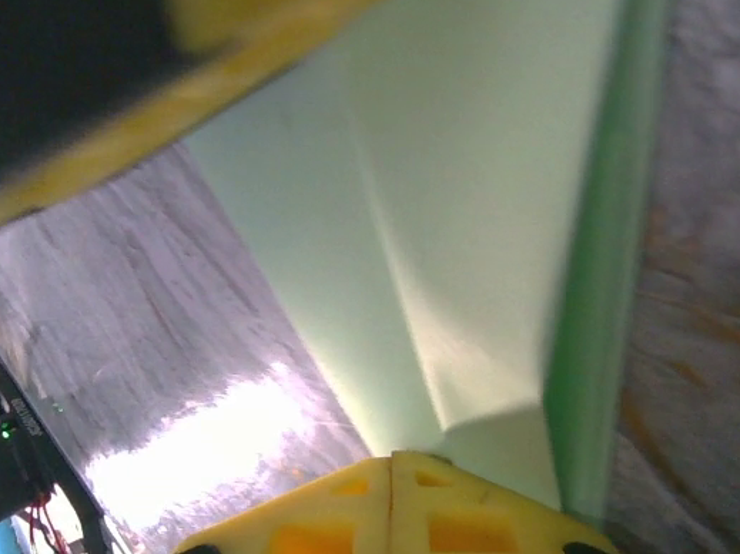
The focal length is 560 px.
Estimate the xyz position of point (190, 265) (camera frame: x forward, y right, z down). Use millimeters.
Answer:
(136, -43, -3)

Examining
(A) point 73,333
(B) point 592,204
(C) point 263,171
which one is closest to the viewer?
(B) point 592,204

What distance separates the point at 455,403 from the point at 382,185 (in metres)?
0.034

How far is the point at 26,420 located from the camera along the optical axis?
14.97 inches

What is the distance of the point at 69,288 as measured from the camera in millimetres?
221

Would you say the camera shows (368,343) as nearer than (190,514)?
Yes

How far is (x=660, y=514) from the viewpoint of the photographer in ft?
0.211

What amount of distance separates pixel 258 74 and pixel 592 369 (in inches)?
2.02

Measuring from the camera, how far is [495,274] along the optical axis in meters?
0.071

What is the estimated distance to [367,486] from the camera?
0.263 ft

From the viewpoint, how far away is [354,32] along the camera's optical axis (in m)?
0.076

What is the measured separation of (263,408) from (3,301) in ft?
0.928

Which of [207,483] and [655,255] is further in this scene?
[207,483]

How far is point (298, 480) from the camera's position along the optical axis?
0.422 ft

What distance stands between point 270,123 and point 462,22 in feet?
0.140

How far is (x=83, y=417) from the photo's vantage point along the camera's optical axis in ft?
0.898

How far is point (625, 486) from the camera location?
0.219 ft

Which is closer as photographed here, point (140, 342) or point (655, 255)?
point (655, 255)

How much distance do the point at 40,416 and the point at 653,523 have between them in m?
0.394

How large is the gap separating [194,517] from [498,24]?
18.9 centimetres

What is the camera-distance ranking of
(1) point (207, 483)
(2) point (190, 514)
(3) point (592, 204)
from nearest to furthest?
(3) point (592, 204) → (1) point (207, 483) → (2) point (190, 514)

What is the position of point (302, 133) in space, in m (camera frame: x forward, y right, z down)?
(0.090, -0.011, -0.023)

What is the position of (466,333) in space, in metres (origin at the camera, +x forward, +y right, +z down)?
(0.078, 0.014, 0.008)
